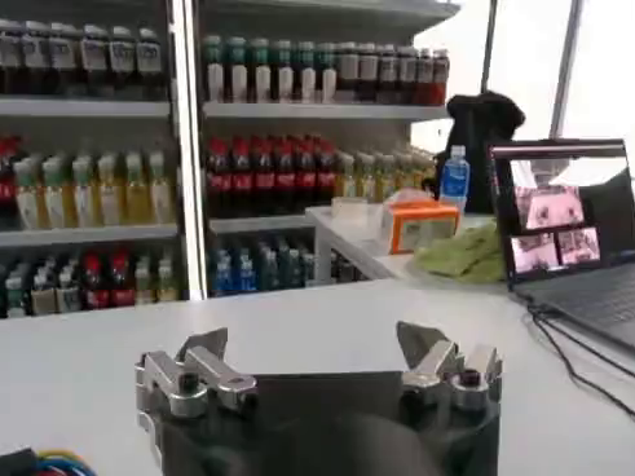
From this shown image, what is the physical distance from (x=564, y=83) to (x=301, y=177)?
177.8 cm

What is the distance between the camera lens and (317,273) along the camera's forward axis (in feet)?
4.329

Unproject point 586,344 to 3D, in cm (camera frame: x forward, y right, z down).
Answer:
(54.4, 34.0, 13.5)

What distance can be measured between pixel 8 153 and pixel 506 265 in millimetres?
1320

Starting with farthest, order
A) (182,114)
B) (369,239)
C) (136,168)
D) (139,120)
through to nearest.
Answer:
(139,120)
(136,168)
(182,114)
(369,239)

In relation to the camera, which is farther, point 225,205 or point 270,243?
point 270,243

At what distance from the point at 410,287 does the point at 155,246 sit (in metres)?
1.083

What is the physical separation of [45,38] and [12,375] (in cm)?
106.7

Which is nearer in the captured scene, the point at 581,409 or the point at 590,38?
the point at 581,409

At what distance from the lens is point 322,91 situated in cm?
141.4

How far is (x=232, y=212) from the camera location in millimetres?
1389

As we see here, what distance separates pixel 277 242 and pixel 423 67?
2.609 feet

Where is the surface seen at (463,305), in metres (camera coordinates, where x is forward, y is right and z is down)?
(0.646, 0.219, 0.102)

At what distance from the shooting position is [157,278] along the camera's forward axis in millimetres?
1382

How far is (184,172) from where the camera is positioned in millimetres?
1177

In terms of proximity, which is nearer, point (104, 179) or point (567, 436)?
point (567, 436)

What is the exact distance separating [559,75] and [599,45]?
0.277 m

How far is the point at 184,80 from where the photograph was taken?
1116 millimetres

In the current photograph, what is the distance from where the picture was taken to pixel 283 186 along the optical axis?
1.416 m

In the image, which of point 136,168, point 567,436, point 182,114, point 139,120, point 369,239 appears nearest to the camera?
point 567,436

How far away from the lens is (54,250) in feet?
4.727

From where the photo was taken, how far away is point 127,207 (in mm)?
1288

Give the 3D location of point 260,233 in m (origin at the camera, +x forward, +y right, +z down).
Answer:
(1.624, -0.217, -0.017)
